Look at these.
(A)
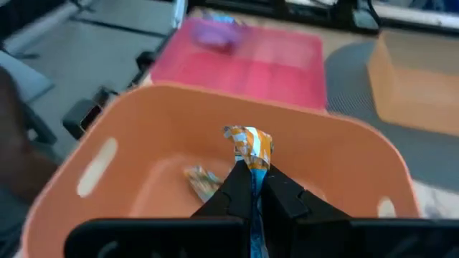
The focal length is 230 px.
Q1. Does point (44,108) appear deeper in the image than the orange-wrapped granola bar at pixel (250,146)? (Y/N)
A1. Y

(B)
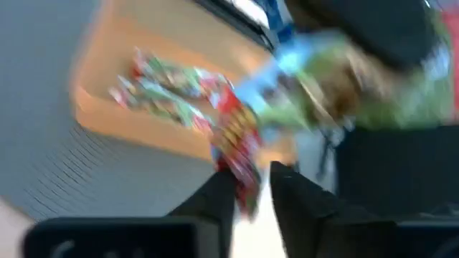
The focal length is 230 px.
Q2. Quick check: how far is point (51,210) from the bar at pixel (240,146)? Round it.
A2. approx. 0.16 m

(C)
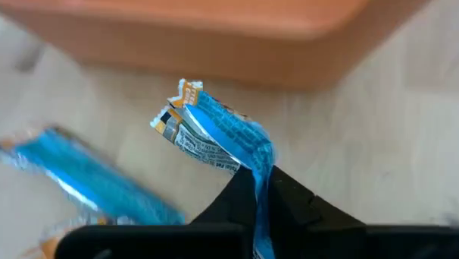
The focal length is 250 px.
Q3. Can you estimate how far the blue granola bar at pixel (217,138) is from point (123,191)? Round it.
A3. approx. 0.09 m

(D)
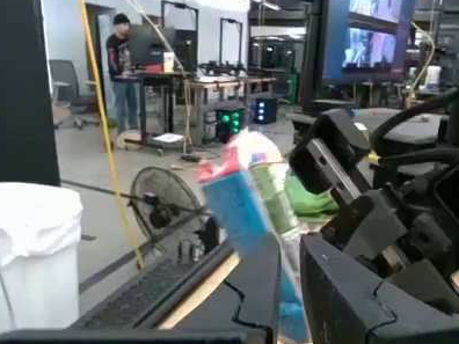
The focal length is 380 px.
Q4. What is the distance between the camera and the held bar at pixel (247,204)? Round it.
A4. approx. 0.14 m

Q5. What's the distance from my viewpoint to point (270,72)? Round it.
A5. approx. 5.02 m

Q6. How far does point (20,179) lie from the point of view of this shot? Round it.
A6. approx. 2.06 m

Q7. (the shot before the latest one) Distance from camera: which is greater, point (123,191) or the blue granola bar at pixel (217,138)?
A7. point (123,191)

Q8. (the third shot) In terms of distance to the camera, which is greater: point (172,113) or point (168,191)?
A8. point (168,191)

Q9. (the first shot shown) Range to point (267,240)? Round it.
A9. approx. 0.08 m

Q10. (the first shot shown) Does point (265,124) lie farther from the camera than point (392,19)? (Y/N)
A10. N

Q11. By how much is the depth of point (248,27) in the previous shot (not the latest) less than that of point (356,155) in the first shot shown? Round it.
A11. 0.13 m

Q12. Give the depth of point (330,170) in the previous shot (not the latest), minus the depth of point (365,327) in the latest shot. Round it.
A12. 0.10 m

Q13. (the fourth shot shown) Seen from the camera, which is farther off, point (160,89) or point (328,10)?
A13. point (160,89)

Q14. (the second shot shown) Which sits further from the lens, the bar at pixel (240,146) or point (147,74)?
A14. point (147,74)

